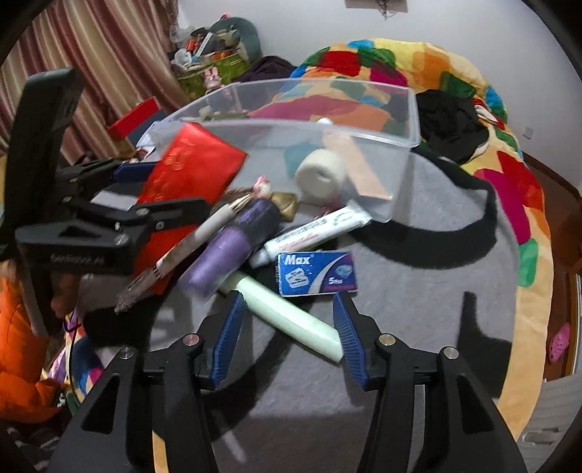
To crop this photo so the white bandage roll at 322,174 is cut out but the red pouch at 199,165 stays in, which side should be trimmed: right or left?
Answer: right
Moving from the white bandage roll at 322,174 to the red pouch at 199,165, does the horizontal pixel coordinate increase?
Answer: no
